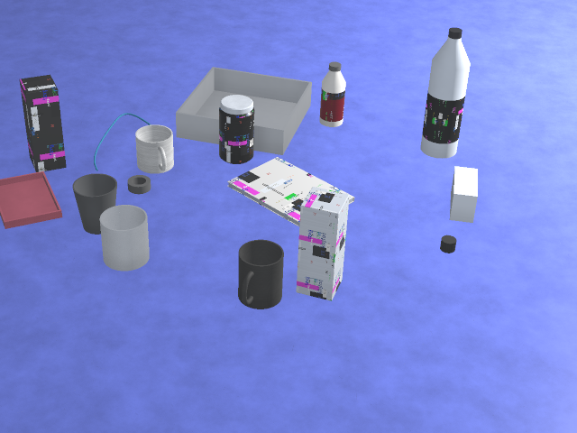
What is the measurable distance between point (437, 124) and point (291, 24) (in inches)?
33.98

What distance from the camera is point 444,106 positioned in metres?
2.207

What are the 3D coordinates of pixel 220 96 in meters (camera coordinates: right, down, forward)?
(-0.180, -0.318, 2.508)

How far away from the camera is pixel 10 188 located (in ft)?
6.876

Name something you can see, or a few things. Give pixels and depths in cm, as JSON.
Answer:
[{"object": "jar", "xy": [236, 129], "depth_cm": 216.7}, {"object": "bottle", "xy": [333, 96], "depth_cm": 234.7}]

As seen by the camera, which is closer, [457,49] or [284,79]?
[457,49]

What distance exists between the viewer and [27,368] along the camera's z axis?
5.357 ft

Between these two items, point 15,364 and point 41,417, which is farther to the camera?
point 15,364

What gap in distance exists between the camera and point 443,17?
302.9cm

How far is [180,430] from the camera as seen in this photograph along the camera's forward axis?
1.527 meters

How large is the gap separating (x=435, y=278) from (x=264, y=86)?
0.838 m

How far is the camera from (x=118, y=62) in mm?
2662

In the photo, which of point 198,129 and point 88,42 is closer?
point 198,129

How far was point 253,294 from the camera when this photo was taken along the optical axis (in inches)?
69.68

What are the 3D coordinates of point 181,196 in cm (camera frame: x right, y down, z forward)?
(-23.7, -4.5, 210.3)

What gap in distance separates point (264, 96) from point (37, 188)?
0.687m

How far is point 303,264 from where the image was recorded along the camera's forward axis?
5.877 ft

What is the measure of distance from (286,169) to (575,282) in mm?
695
